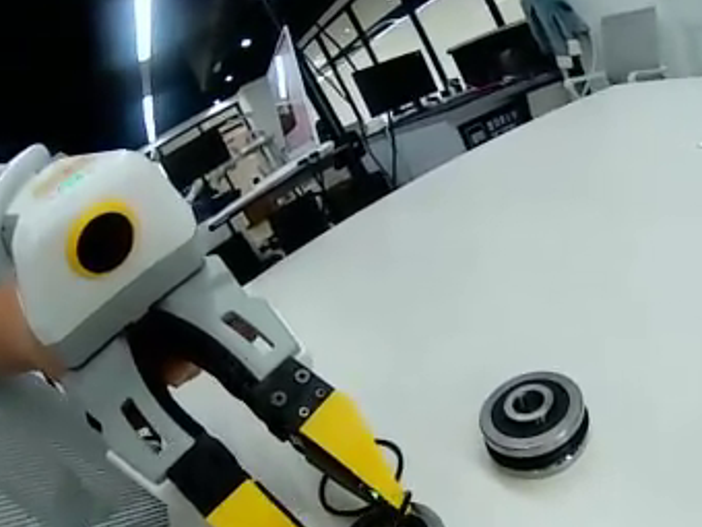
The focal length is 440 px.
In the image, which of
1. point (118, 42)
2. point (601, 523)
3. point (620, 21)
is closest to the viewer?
point (601, 523)

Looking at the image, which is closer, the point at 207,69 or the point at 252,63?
the point at 207,69

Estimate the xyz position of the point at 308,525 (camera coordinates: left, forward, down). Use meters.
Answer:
(0.020, 0.167, 0.114)

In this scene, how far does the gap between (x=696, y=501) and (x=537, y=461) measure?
2.40 inches

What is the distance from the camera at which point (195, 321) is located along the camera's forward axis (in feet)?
0.538

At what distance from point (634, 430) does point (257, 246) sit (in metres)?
3.610

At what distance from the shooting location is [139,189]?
0.139 meters

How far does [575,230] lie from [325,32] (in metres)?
4.973

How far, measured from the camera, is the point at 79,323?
0.134m

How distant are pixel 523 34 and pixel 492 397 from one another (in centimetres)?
309.1

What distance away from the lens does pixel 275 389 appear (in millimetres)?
146

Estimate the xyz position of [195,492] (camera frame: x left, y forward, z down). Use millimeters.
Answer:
(51, 120, 71)

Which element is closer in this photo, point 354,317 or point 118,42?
point 354,317

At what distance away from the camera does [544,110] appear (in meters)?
2.163

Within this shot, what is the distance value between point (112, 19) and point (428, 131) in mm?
2681

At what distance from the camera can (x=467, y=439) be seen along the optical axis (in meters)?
0.172

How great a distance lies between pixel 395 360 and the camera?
25.9cm

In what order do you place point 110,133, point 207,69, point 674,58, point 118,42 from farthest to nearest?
point 110,133 > point 118,42 > point 674,58 > point 207,69

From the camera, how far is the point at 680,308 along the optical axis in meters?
0.173

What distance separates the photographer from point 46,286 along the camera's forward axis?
122 millimetres

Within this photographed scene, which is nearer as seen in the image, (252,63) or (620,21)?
(620,21)

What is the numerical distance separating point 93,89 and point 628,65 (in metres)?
4.251

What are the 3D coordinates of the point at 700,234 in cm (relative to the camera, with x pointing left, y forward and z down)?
(-22.4, 21.7, -3.1)
